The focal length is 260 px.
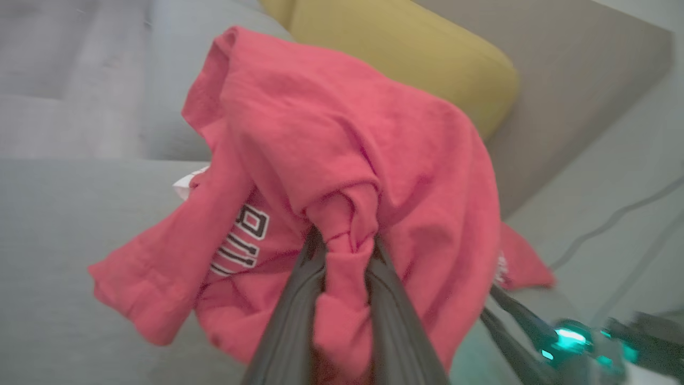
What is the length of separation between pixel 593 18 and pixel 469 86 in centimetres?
40.7

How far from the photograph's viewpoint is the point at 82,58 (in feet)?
3.534

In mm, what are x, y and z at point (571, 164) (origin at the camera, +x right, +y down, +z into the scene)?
(662, -114, 731)

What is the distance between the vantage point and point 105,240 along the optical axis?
0.798 ft

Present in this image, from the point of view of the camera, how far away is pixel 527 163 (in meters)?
0.829

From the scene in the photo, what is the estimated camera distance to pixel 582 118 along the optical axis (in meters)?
0.702

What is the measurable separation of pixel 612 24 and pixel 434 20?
1.527ft

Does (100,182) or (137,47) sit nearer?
(100,182)

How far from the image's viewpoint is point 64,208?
0.252 metres

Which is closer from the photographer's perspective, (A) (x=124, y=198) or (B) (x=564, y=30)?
(A) (x=124, y=198)

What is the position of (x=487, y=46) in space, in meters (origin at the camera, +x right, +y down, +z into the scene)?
(0.382, -0.418, 0.673)

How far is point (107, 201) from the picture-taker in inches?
10.86

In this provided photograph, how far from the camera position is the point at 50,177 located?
27.3 cm

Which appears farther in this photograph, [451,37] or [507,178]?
[507,178]

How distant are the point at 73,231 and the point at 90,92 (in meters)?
1.094

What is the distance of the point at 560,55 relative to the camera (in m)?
0.732

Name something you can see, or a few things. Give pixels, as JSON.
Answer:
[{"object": "garment", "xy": [342, 160]}]

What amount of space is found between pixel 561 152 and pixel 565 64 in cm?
25.2
